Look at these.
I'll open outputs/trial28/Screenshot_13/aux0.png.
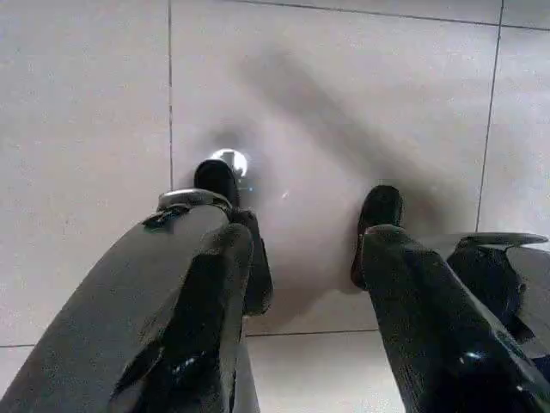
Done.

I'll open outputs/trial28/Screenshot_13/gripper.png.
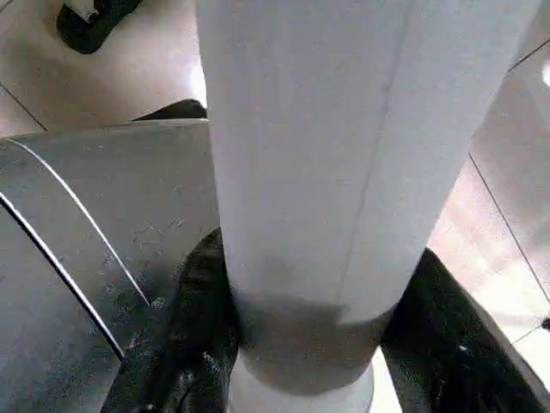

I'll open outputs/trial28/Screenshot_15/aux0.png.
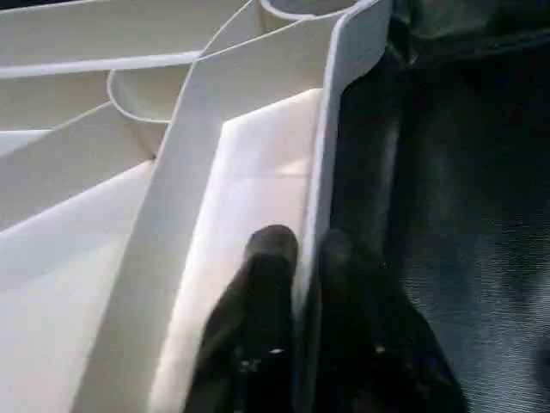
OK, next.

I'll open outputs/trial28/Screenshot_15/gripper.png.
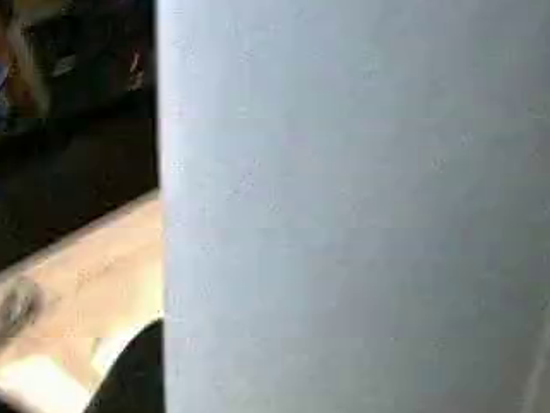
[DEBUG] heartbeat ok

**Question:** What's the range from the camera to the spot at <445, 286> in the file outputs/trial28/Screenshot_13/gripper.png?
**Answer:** 2.8 in

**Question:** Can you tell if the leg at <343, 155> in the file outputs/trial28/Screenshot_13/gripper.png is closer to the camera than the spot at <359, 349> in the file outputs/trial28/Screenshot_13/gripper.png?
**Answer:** yep

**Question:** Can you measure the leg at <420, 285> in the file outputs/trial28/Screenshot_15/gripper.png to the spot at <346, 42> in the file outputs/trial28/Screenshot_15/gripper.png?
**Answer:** 0.7 in

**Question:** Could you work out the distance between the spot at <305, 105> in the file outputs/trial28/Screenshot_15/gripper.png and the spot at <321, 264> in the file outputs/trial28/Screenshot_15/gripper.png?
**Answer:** 0.4 in

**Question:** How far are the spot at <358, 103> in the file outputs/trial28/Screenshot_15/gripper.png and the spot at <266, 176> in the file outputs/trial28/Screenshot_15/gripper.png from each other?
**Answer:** 0.3 in

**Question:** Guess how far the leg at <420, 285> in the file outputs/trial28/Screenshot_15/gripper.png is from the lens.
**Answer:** 1.9 in

